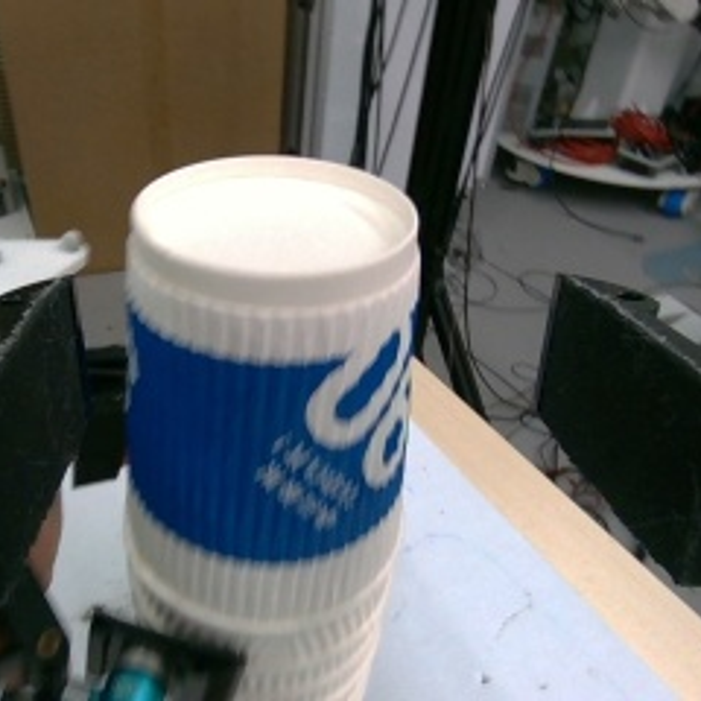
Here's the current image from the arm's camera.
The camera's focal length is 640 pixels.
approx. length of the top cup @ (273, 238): 9.2 centimeters.
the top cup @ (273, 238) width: 5.6 centimeters.
